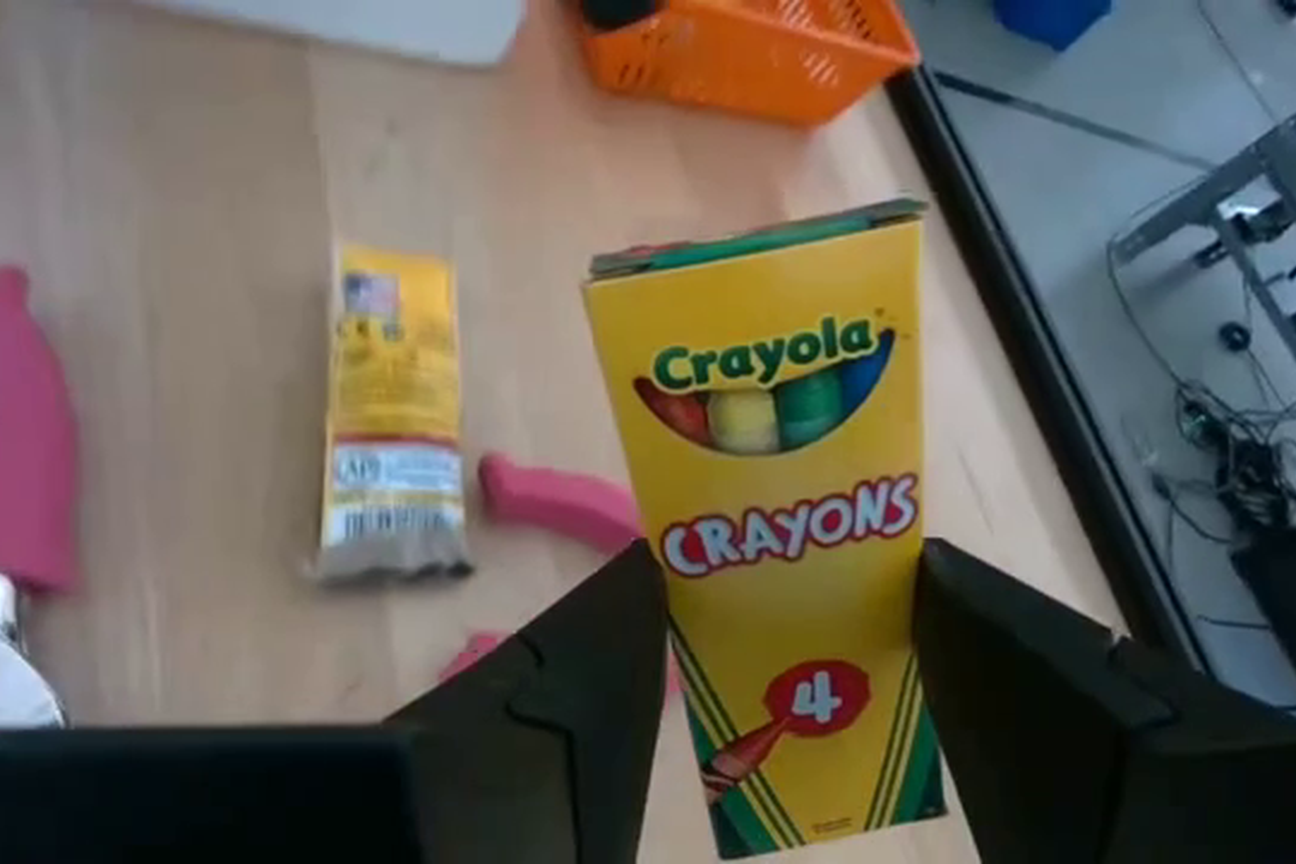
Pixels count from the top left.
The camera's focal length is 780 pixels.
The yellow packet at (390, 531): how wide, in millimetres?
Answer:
I'd estimate 32 millimetres.
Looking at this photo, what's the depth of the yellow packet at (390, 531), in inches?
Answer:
Close to 7.5 inches.
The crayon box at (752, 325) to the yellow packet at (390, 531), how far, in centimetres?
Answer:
I get 13.9 centimetres.
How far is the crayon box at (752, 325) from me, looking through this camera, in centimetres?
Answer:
The depth is 8.6 centimetres.
